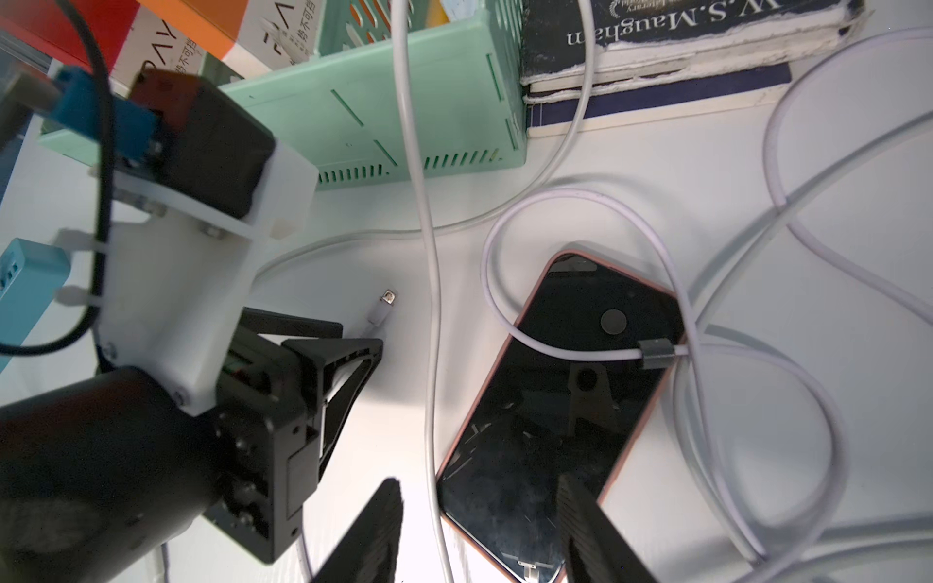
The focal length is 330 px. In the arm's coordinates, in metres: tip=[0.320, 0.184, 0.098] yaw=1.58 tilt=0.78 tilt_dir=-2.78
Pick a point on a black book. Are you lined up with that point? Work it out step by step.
Black book: pixel (668, 41)
Going straight down, the gripper lands at: (520, 449)
Gap right in the image: about 0.085 m
Gap up in the image: about 0.184 m
Image right, in the arm's axes = (cos(yaw), sin(yaw)) = (cos(1.58), sin(1.58)) = (-0.009, 1.000)
Image up, in the arm's axes = (-sin(yaw), cos(yaw)) = (-1.000, -0.009)
Move = gap right * image right + gap up * image up = 0.085 * (-0.009, 1.000) + 0.184 * (-1.000, -0.009) = (-0.185, 0.083) m
Target = tip + move = (0.320, 0.184) + (-0.185, 0.083) = (0.135, 0.267) m
Distance to move = sqrt((-0.185)^2 + 0.083^2) = 0.203 m
Lined up (within 0.02 m)? 0.203 >= 0.02, so no
